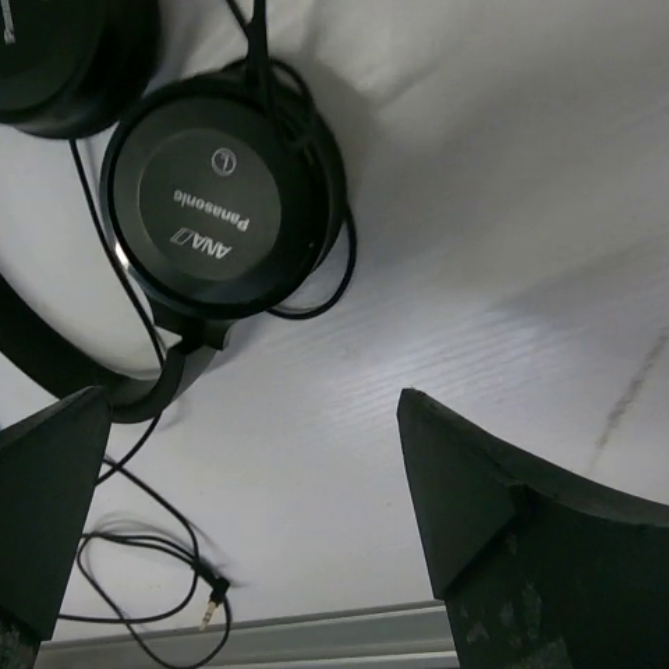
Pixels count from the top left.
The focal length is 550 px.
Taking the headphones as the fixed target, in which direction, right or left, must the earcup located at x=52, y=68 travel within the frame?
right
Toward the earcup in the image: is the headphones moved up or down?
up
